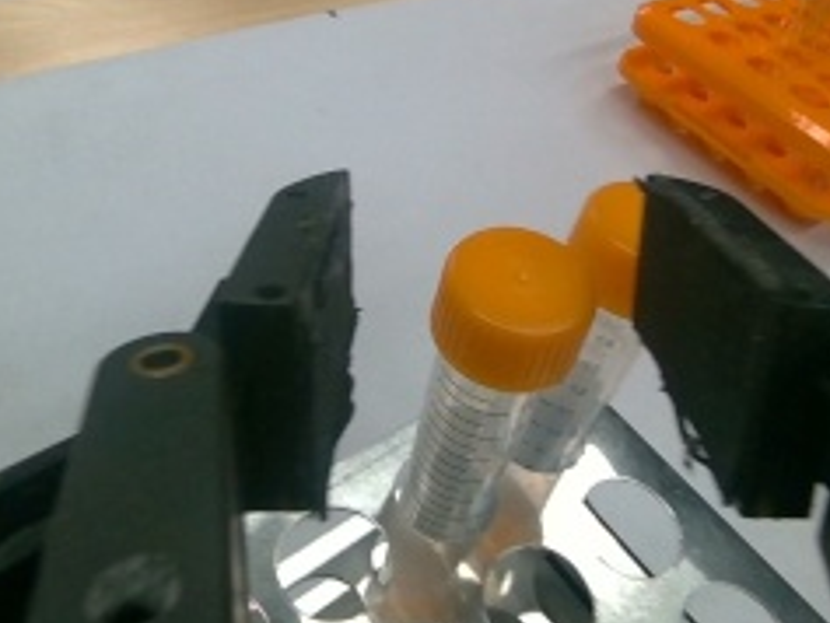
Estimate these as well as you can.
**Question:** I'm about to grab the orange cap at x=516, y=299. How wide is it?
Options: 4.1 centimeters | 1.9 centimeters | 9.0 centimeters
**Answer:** 1.9 centimeters

